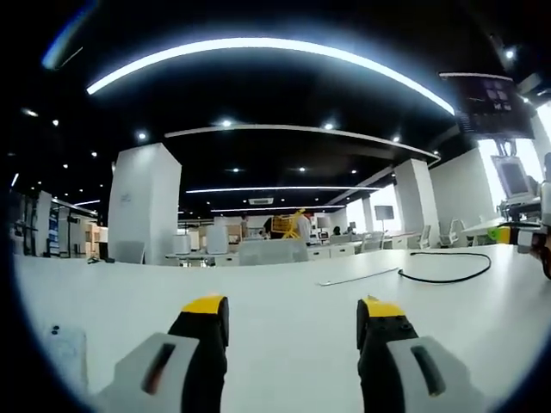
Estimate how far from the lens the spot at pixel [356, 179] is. about 17.9 ft
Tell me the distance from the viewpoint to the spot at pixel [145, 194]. about 6.7 ft
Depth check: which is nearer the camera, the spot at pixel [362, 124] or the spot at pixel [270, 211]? the spot at pixel [362, 124]
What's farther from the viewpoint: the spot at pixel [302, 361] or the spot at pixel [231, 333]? the spot at pixel [231, 333]
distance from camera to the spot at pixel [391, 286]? about 1.2 ft
